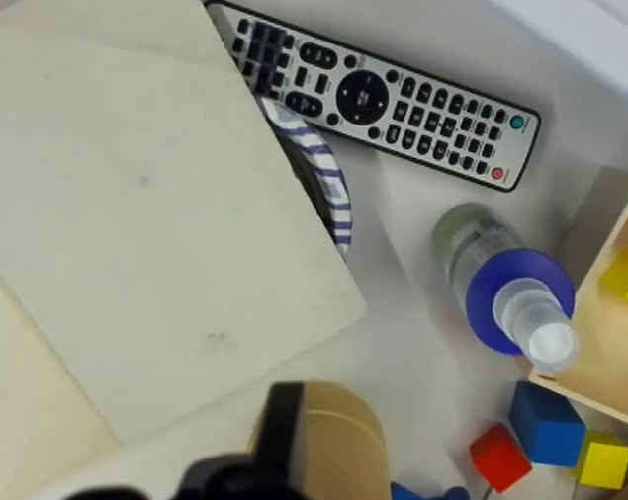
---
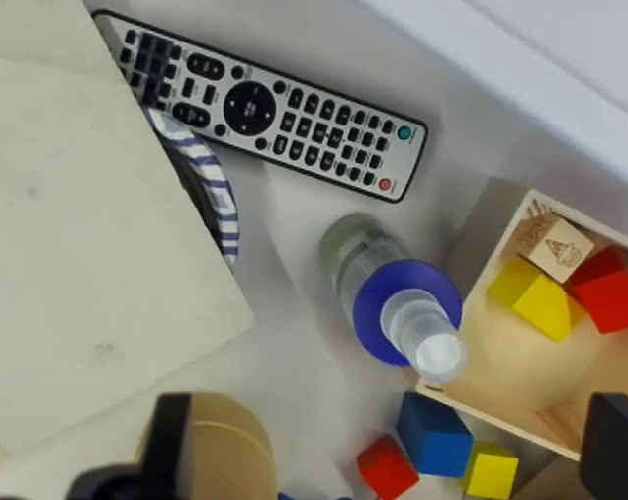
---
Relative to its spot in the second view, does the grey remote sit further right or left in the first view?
right
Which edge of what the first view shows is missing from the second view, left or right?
left
